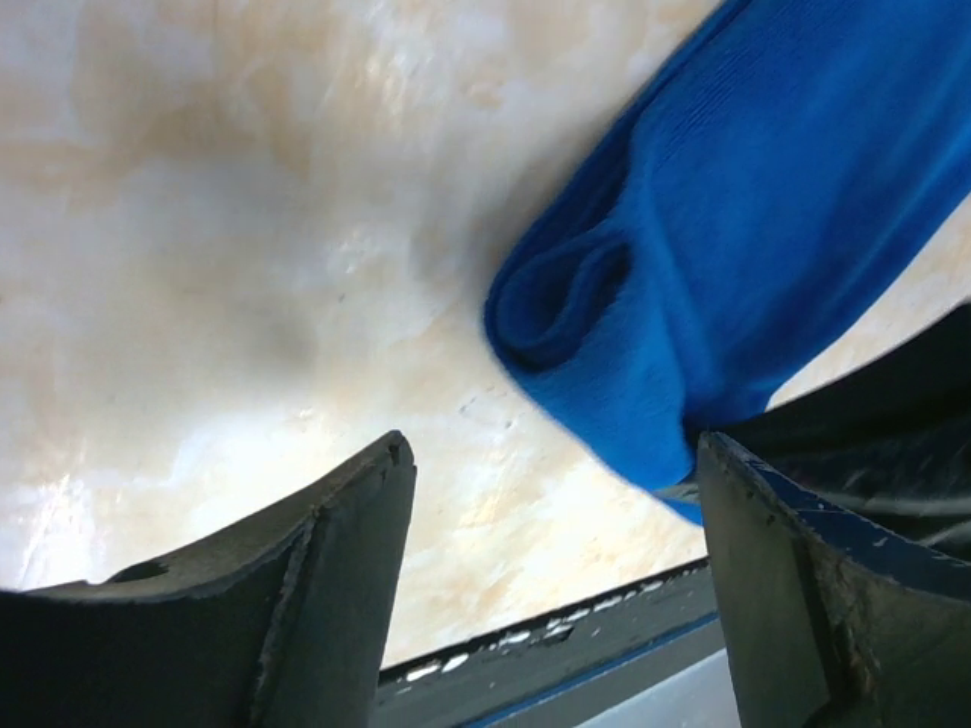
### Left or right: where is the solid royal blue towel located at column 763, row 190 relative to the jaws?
right

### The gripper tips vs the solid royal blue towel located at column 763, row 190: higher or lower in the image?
lower

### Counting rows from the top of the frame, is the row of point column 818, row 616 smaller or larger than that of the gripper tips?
larger

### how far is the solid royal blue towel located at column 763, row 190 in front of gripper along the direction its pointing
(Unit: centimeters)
9.7 centimeters

